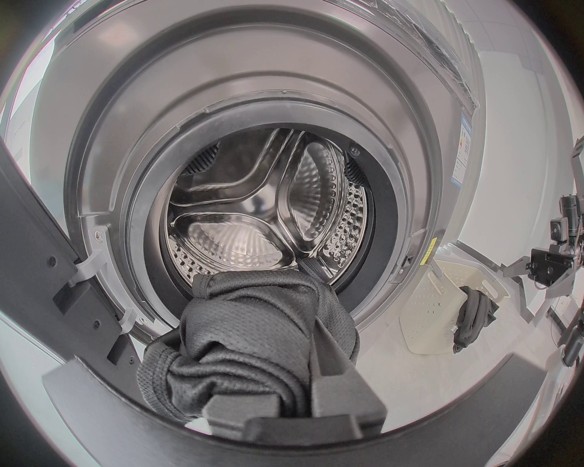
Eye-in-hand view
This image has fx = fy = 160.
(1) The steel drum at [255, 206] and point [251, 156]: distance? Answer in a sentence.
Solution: The steel drum at [255, 206] and point [251, 156] are 12.9 cm apart.
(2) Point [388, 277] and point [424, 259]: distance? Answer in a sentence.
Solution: Point [388, 277] and point [424, 259] are 8.6 cm apart.
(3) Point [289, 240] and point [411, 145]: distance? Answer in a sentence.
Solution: Point [289, 240] and point [411, 145] are 39.8 cm apart.
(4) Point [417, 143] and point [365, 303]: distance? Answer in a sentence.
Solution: Point [417, 143] and point [365, 303] are 23.2 cm apart.
